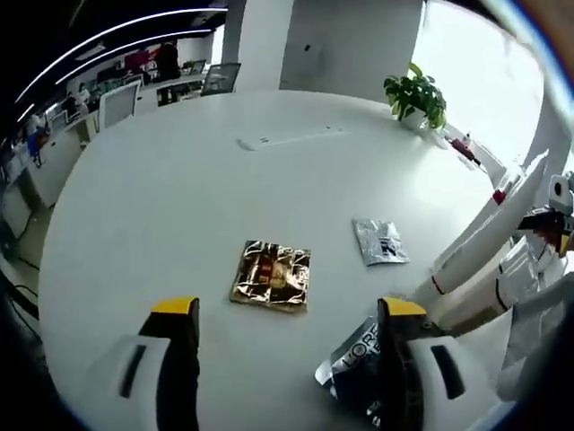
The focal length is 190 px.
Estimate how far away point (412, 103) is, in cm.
63.8
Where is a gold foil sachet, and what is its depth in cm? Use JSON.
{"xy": [272, 276], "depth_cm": 15.4}
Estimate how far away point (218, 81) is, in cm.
146.3
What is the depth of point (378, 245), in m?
0.191
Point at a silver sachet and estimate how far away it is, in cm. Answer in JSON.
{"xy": [379, 242], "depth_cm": 19.4}
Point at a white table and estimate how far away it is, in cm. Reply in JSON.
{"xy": [161, 206], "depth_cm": 19.4}
